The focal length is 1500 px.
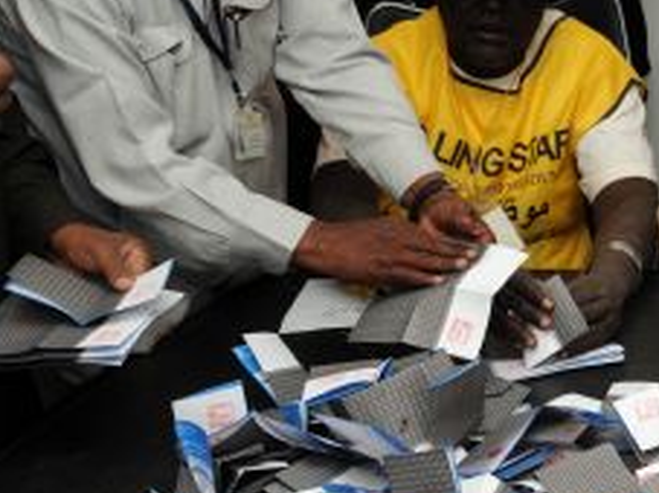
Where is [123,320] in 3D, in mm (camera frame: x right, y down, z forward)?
(-260, 94, 1984)

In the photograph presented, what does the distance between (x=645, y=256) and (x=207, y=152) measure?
29.7 inches

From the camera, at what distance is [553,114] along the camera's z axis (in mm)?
2775

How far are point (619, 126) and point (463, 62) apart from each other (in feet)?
1.06

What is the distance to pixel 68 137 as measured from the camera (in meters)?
2.53

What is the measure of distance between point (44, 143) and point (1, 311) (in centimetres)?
59

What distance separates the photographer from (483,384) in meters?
1.84

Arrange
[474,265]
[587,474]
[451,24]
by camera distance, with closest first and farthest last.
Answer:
[587,474]
[474,265]
[451,24]

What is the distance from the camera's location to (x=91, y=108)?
7.70 feet

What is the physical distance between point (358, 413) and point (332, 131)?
93cm

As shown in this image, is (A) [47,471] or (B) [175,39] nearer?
(A) [47,471]

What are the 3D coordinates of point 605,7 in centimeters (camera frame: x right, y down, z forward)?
(57, -50, 305)

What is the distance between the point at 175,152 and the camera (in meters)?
2.43

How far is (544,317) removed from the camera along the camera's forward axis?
208cm

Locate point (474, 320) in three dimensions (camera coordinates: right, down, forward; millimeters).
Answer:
(194, 99, 2009)

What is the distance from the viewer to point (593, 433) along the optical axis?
1.84 m

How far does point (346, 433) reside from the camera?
1765mm

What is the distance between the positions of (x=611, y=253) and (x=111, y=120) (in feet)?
2.60

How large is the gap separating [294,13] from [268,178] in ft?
0.98

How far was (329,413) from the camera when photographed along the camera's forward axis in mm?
1873

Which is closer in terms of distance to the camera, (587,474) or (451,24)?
(587,474)

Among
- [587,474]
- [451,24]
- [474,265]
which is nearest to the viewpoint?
[587,474]
